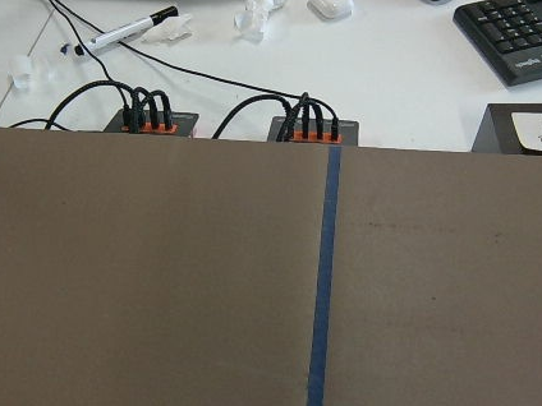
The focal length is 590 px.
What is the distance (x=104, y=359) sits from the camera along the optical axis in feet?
1.312

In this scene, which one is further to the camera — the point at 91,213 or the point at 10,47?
the point at 10,47

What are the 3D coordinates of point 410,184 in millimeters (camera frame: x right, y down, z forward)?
(111, -15, 474)

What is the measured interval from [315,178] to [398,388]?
0.576ft

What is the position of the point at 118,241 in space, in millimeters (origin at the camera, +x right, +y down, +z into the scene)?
(-118, 30, 454)

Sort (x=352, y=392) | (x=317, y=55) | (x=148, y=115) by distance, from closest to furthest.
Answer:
(x=352, y=392), (x=148, y=115), (x=317, y=55)

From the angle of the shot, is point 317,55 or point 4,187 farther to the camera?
point 317,55

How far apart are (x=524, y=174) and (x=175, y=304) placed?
0.953 ft

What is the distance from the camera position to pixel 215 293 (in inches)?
16.75

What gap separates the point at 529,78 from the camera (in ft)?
2.178

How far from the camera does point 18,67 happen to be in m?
0.696

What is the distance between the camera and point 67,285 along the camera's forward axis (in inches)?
17.05

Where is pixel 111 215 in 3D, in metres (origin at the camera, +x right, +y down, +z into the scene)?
(-0.127, 0.010, 0.468)

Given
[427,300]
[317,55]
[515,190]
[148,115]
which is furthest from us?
[317,55]

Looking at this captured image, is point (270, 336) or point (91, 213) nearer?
point (270, 336)

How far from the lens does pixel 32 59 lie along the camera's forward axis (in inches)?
28.55

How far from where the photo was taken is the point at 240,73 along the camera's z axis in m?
0.703

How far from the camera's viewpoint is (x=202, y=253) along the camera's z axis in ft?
1.460

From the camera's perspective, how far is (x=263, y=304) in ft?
1.374

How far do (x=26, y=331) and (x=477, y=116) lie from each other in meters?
0.495

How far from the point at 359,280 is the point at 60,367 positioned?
0.699ft

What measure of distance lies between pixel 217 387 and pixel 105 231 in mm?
154

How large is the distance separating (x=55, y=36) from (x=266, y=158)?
0.423 metres
